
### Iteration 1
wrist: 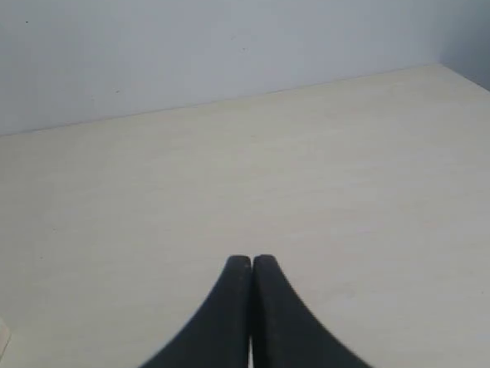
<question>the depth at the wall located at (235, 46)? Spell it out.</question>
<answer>Sixty-five centimetres</answer>

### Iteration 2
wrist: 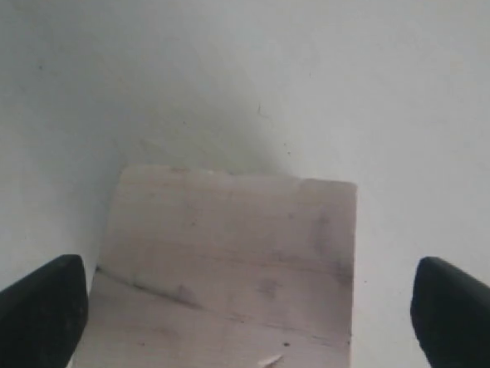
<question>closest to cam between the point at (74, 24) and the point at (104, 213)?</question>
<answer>The point at (104, 213)</answer>
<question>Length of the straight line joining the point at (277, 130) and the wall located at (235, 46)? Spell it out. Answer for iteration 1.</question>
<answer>Sixteen centimetres</answer>
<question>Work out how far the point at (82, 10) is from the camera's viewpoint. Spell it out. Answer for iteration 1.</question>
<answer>Fifty-nine centimetres</answer>
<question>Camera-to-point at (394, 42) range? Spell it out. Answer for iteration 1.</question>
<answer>Sixty-eight centimetres</answer>
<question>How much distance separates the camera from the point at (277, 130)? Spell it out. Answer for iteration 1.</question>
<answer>Fifty-nine centimetres</answer>
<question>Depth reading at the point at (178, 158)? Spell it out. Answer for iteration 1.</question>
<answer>Fifty-five centimetres</answer>
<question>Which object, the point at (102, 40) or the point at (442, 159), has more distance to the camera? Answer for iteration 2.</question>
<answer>The point at (102, 40)</answer>
